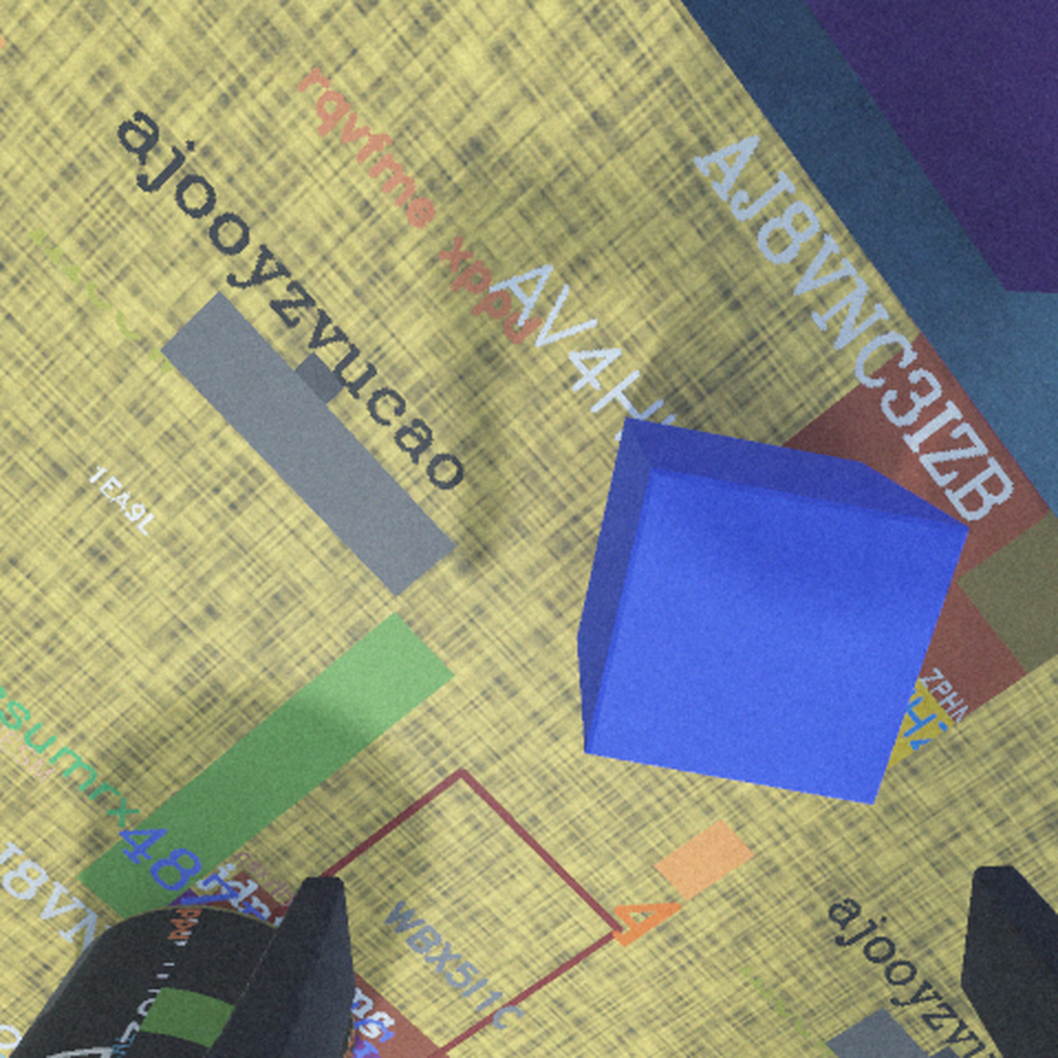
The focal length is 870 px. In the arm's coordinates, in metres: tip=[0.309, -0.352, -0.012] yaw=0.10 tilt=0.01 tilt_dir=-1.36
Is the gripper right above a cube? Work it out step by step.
Cube: at (757, 611)
Spot straight below the gripper: (613, 673)
Error right in the image: about 0.018 m
Error up in the image: about 0.030 m
Image right, in the arm's axes = (cos(yaw), sin(yaw)) = (cos(0.10), sin(0.10)) = (0.995, 0.100)
Image up, in the arm's axes = (-sin(yaw), cos(yaw)) = (-0.100, 0.995)
Move = error right * image right + error up * image up = 0.018 * (0.995, 0.100) + 0.030 * (-0.100, 0.995) = (0.015, 0.032) m
Goal = tip + move = (0.309, -0.352) + (0.015, 0.032) = (0.324, -0.320) m
Distance to move = sqrt(0.015^2 + 0.032^2) = 0.035 m
Lined up (within 0.02 m)? 0.035 >= 0.02, so no
